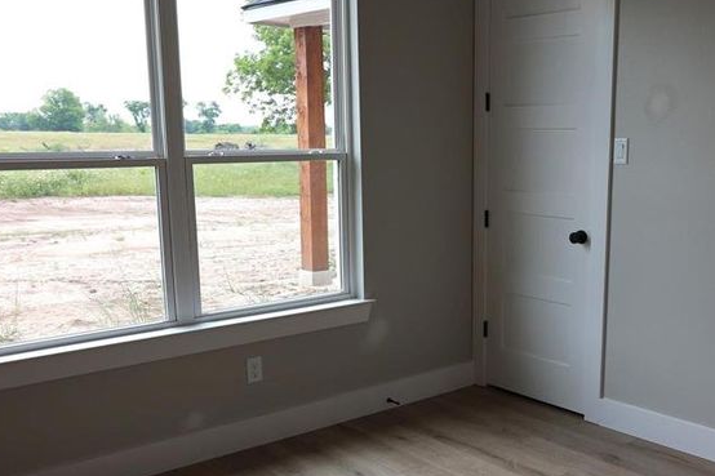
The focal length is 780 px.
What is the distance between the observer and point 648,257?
3.35 m

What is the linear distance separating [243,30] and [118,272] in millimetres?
1144

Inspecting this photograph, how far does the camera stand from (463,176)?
4164 mm

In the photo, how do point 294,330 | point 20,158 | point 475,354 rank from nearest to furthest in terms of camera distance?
1. point 20,158
2. point 294,330
3. point 475,354

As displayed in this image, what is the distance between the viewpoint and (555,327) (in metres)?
3.83

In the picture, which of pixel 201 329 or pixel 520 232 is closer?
pixel 201 329

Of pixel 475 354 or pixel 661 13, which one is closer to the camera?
pixel 661 13

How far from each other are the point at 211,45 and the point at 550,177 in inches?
66.1

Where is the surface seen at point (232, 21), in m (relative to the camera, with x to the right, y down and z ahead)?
(-0.51, -0.90, 3.40)

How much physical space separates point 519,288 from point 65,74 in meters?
2.32

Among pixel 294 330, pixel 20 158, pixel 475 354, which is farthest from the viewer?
pixel 475 354

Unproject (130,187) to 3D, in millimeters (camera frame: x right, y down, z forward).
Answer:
(-883, -193, 3195)

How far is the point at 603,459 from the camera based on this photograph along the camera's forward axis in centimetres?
322

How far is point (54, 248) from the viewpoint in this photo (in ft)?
10.0

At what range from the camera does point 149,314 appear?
10.8ft

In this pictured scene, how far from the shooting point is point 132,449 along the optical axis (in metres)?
3.20

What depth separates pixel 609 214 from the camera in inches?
138

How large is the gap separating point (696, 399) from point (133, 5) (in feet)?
9.24

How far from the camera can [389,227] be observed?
3894 mm

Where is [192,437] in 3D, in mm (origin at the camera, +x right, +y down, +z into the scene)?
(-696, 855, 3355)

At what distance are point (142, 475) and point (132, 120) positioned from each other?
1.42m

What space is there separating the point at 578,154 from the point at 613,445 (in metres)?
1.37

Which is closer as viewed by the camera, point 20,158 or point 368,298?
point 20,158
